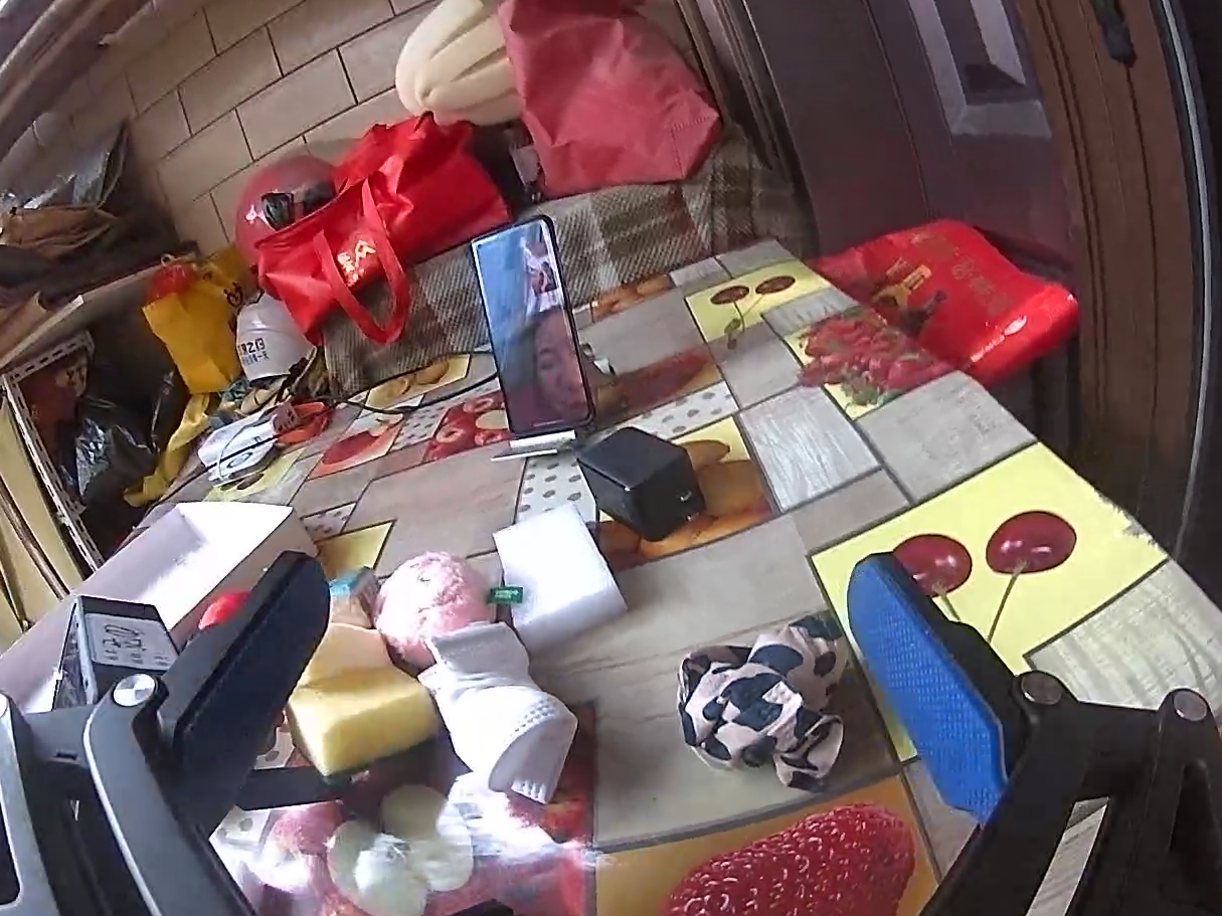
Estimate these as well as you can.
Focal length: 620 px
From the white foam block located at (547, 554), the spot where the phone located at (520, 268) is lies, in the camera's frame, 1.2 in to the left, 6.7 in up and 6.2 in forward.
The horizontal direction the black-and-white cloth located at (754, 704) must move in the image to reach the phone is left.
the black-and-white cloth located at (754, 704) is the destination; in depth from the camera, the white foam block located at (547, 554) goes closer
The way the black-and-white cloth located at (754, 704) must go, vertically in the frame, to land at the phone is up.
